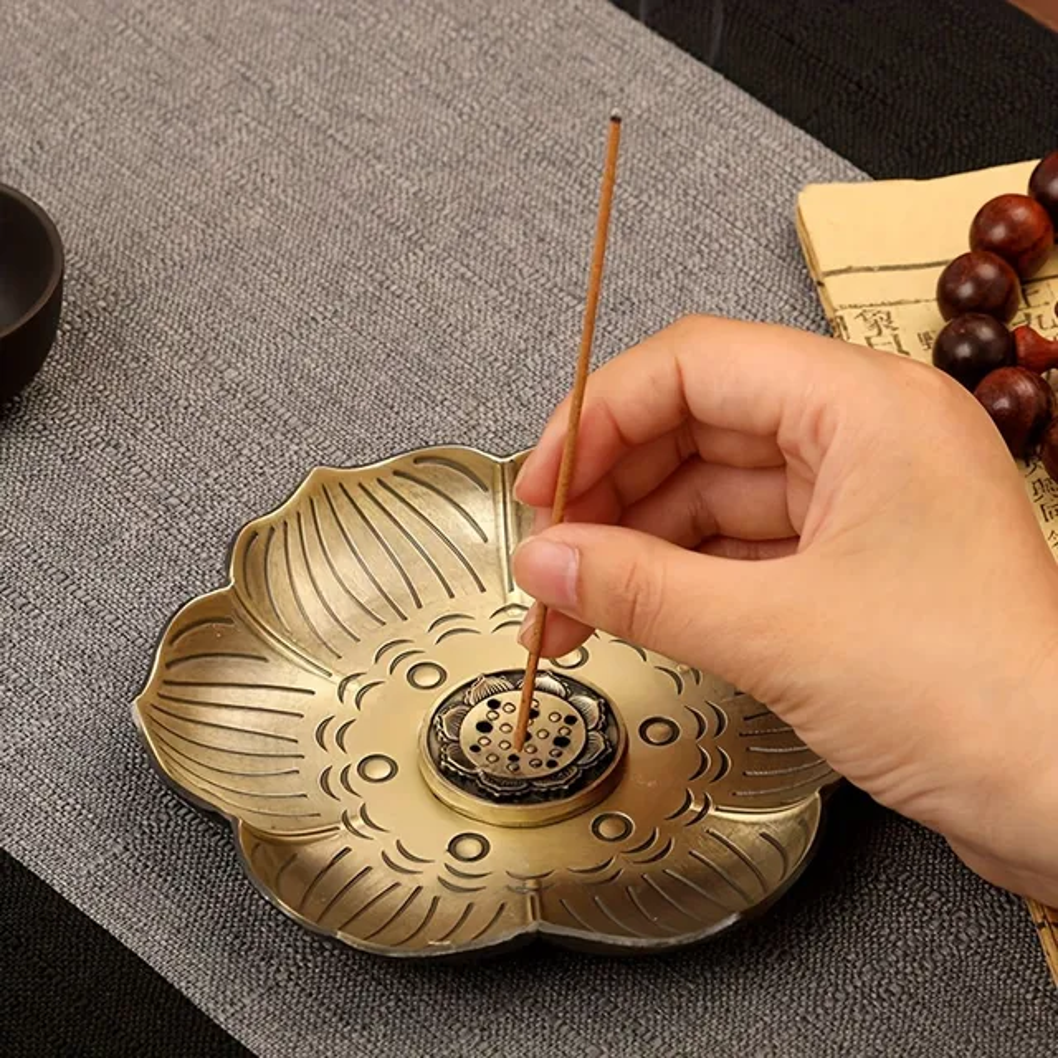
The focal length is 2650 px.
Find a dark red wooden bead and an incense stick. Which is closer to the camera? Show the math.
Dark red wooden bead: at (1017, 407), depth ≈ 52.5 cm
Incense stick: at (574, 412), depth ≈ 43.7 cm
Depths: 43.7 < 52.5
Closer: incense stick
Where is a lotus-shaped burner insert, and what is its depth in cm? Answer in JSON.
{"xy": [428, 751], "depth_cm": 46.2}
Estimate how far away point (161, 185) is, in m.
0.603
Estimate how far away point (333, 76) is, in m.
0.632
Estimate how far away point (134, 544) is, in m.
0.525
